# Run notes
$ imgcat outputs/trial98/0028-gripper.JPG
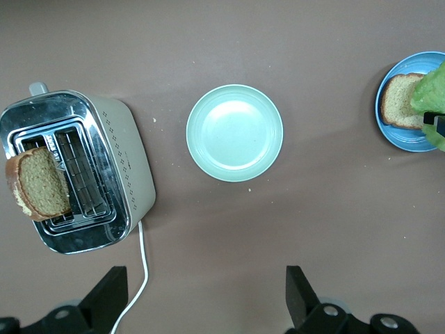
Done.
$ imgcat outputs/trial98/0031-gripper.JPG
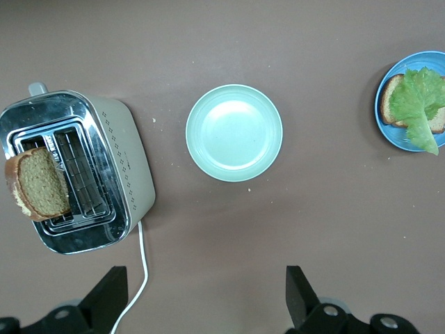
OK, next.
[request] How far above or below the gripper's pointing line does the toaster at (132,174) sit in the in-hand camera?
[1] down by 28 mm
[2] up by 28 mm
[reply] [2]
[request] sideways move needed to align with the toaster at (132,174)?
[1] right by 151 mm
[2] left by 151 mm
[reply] [2]
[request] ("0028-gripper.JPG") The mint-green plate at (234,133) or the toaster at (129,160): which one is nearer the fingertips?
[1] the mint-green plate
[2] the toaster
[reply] [2]
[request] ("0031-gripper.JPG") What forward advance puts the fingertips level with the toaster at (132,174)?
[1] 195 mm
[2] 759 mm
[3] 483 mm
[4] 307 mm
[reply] [4]
